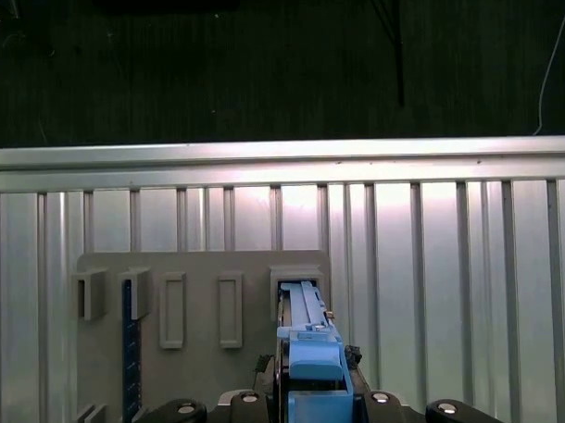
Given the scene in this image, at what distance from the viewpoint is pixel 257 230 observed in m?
0.307

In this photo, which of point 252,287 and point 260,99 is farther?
point 260,99

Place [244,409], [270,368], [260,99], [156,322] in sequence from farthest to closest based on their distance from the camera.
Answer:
[260,99]
[156,322]
[270,368]
[244,409]

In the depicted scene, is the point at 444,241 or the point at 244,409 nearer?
the point at 244,409

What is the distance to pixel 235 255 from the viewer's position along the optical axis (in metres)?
0.297

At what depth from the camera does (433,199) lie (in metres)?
0.311

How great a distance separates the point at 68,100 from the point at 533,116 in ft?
4.800

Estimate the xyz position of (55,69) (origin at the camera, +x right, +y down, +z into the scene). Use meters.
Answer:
(-0.706, -0.440, 1.136)

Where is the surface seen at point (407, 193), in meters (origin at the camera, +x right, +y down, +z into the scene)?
(0.106, -0.015, 0.311)

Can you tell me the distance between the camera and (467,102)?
1145mm

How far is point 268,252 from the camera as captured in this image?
0.300 meters

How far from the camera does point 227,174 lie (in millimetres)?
309

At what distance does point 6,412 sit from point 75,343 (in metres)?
0.079

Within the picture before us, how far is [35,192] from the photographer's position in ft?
1.006

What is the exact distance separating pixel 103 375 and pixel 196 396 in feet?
0.256

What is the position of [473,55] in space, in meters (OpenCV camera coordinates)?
(0.605, -0.495, 1.152)

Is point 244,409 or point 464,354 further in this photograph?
point 464,354

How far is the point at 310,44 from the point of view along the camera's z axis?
3.747 ft

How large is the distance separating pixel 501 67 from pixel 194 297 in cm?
126.6

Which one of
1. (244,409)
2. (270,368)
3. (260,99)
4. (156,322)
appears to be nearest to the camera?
(244,409)

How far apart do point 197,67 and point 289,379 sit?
116.5 centimetres

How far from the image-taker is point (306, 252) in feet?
0.986

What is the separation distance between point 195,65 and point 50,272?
978 millimetres
